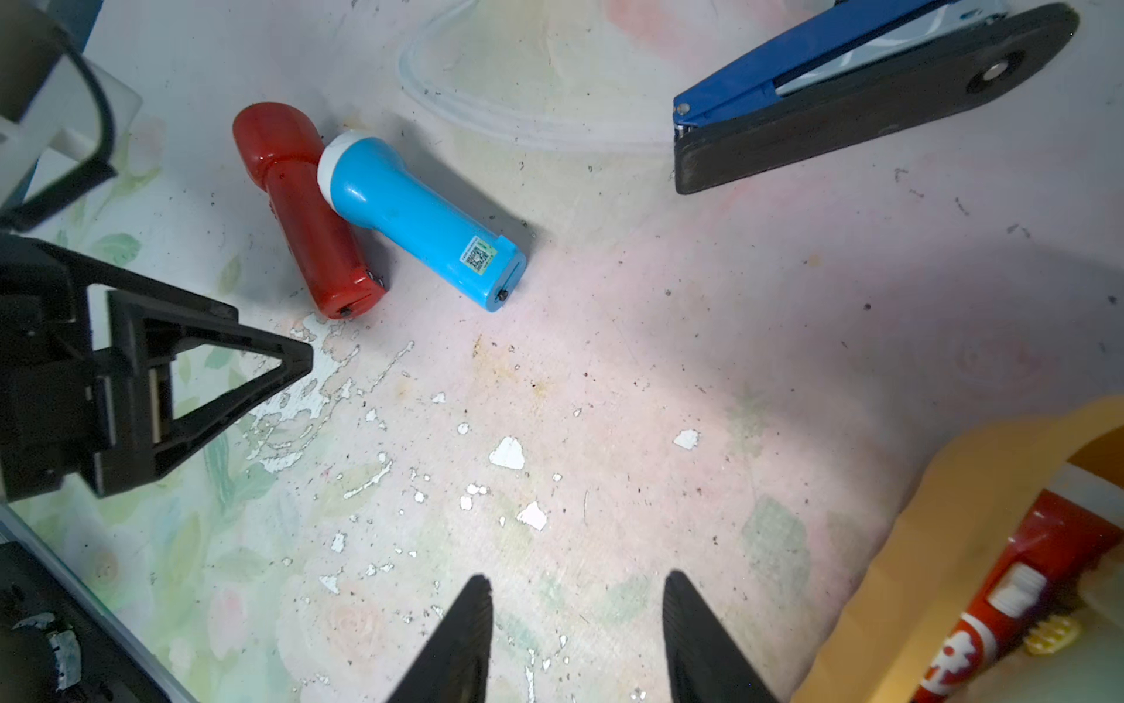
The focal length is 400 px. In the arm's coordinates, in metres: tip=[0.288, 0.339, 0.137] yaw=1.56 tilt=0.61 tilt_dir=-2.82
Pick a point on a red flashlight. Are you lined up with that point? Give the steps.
Red flashlight: pixel (278, 142)
Going straight down, the gripper lands at: (618, 487)
Offset right in the picture ≈ -0.187 m
Offset up in the picture ≈ 0.180 m
Picture right, in the arm's axes = (cos(yaw), sin(yaw)) = (cos(1.56), sin(1.56)) = (0.011, 1.000)
Picture up, in the arm's axes = (-sin(yaw), cos(yaw)) = (-1.000, 0.011)
Move = offset right × picture right + offset up × picture up = -0.187 × (0.011, 1.000) + 0.180 × (-1.000, 0.011) = (-0.182, -0.185) m
Target = tip + move = (0.288, 0.339) + (-0.182, -0.185) = (0.106, 0.154) m
Distance to move = √((-0.182)² + (-0.185)²) = 0.260 m
Lined up (within 0.02 m)? 0.260 ≥ 0.02, so no
